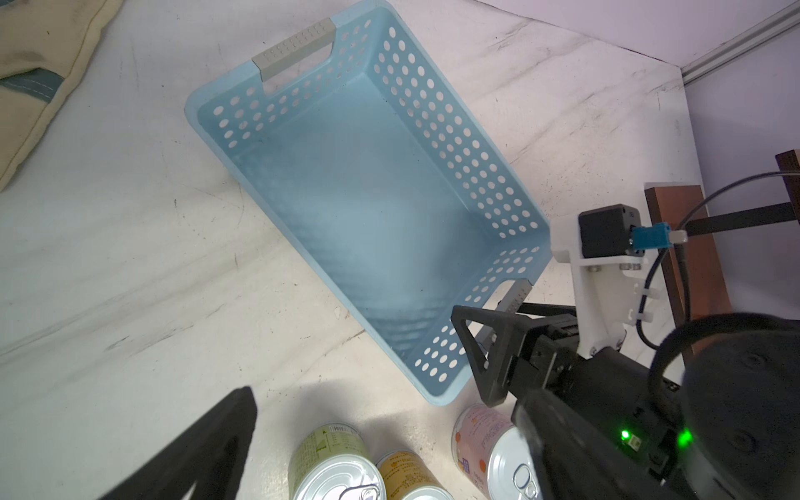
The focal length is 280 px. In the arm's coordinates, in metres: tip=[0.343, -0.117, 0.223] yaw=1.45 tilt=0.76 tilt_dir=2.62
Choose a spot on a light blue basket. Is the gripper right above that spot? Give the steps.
Light blue basket: at (362, 155)
Going straight down, the gripper lands at: (324, 344)
Gap right in the image ≈ 0.034 m
Gap up in the image ≈ 0.195 m
Image right, in the arm's axes = (cos(yaw), sin(yaw)) = (cos(1.45), sin(1.45)) = (0.121, 0.993)
Image up, in the arm's axes = (-sin(yaw), cos(yaw)) = (-0.993, 0.121)
Move = gap right × image right + gap up × image up = 0.034 × (0.121, 0.993) + 0.195 × (-0.993, 0.121) = (-0.190, 0.057) m
Target = tip + move = (0.343, -0.117) + (-0.190, 0.057) = (0.153, -0.060) m
Distance to move = √((-0.190)² + 0.057²) = 0.198 m
Lined up (within 0.02 m)? 0.198 ≥ 0.02, so no
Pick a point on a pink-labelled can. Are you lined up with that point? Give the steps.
Pink-labelled can: at (490, 445)
Going straight down, the gripper lands at: (324, 344)
Gap right in the image ≈ 0.154 m
Gap up in the image ≈ -0.088 m
Image right, in the arm's axes = (cos(yaw), sin(yaw)) = (cos(1.45), sin(1.45)) = (0.121, 0.993)
Image up, in the arm's axes = (-sin(yaw), cos(yaw)) = (-0.993, 0.121)
Move = gap right × image right + gap up × image up = 0.154 × (0.121, 0.993) + (-0.088) × (-0.993, 0.121) = (0.106, 0.142) m
Target = tip + move = (0.343, -0.117) + (0.106, 0.142) = (0.449, 0.025) m
Distance to move = √(0.106² + 0.142²) = 0.177 m
Lined up (within 0.02 m)? 0.177 ≥ 0.02, so no
